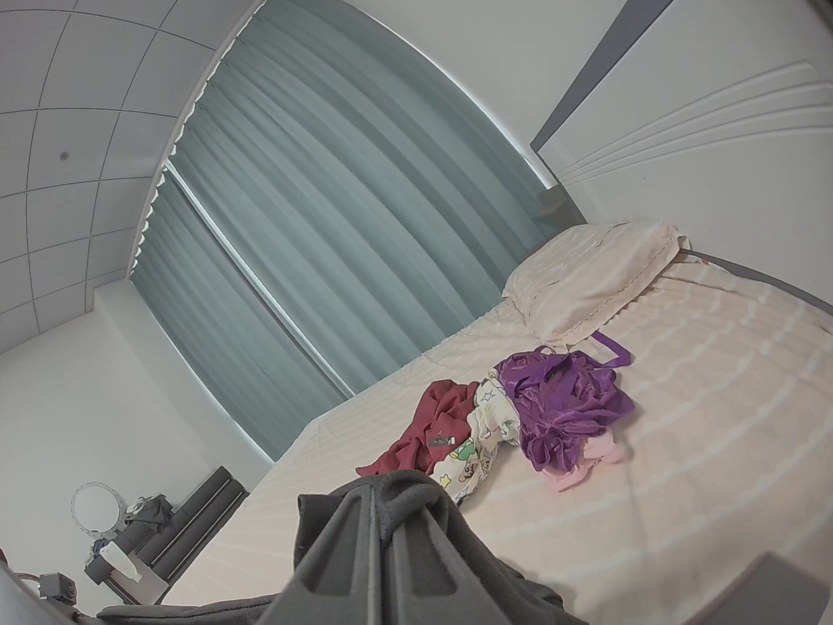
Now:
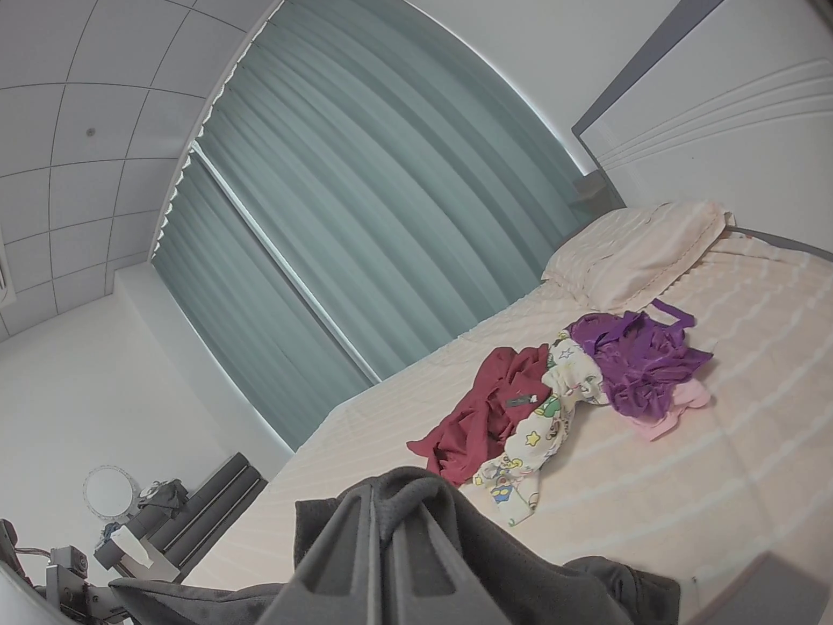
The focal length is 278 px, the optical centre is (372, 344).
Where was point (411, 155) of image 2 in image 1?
[374, 173]
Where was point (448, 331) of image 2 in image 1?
[416, 347]
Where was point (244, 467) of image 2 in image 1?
[227, 481]
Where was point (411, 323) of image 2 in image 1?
[381, 339]
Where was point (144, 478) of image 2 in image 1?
[129, 494]
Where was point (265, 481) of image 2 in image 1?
[246, 494]
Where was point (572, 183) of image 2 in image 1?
[536, 197]
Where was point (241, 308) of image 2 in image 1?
[218, 324]
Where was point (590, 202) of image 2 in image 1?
[553, 216]
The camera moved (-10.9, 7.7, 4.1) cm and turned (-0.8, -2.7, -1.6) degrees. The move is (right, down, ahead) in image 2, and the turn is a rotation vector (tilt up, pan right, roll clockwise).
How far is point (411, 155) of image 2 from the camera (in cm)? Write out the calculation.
Same point in image 1: (374, 173)
Lens distortion: too large to triangulate
Estimated depth ≈ 135.9 cm
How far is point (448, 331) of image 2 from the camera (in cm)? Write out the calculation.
Same point in image 1: (416, 347)
Lens distortion: small
With the camera's turn undone = (416, 347) rotated by (0.8, 2.7, 1.6) degrees = (429, 345)
Disparity in x = 429 - 448 = -19 px
Pixels from centre = 429 - 372 = 57 px
Depth = (focal length · move right - pixels from centre · move ahead) / disparity = (278 · (-10.9) - 57 · 4.1) / (-19) = (-3030.2 - 233.7) / (-19) = -3263.9 / (-19) = 171.8 cm
